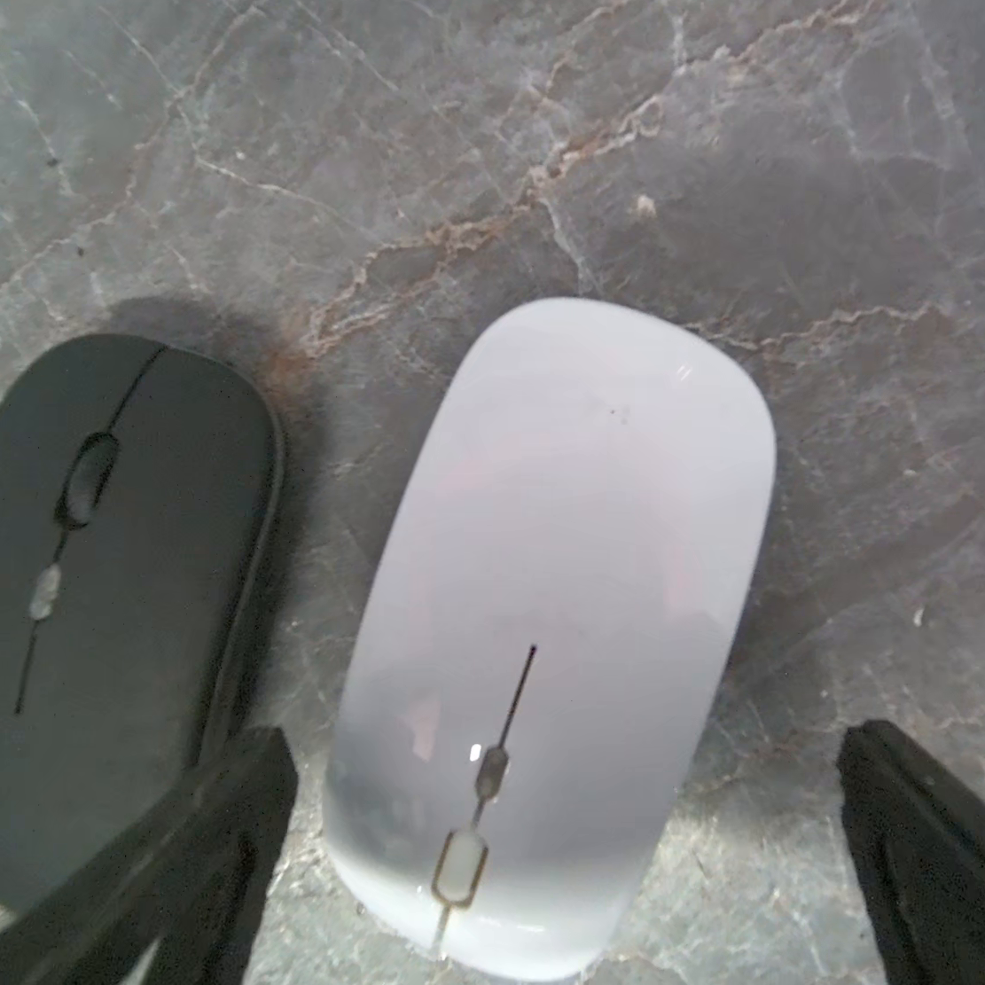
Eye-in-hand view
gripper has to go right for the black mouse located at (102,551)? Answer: No
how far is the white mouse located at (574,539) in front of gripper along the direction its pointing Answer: Around 1.4 cm to go.
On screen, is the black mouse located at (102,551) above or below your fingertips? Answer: The black mouse located at (102,551) appears above the fingertips in the photo.
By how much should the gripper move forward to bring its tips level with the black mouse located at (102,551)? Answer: Approximately 2.0 cm.
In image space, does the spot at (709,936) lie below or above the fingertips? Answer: In the frame, the spot at (709,936) is below the fingertips.
